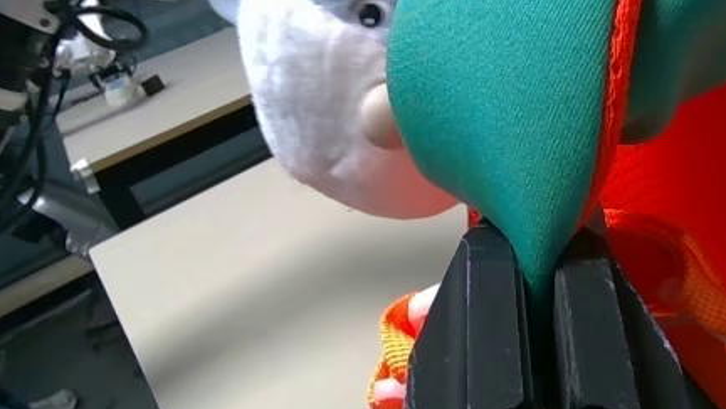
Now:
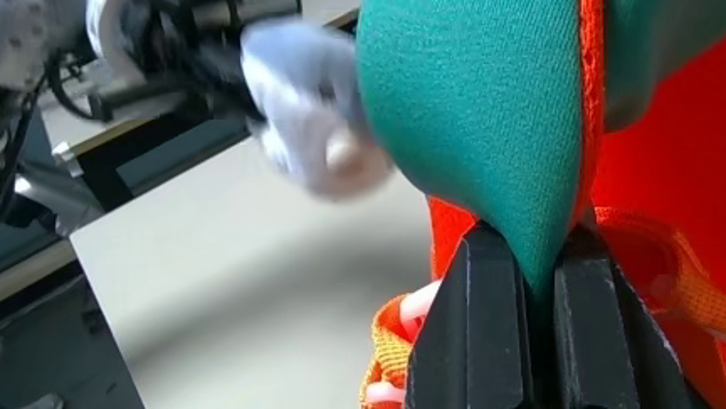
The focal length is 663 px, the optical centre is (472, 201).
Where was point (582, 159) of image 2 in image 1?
moved
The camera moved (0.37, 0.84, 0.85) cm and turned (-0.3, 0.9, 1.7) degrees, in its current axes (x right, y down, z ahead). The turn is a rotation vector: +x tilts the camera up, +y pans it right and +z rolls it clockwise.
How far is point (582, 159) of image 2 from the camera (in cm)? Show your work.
Same point in image 1: it moved, so can't triangulate
Estimated depth ≈ 10.3 cm
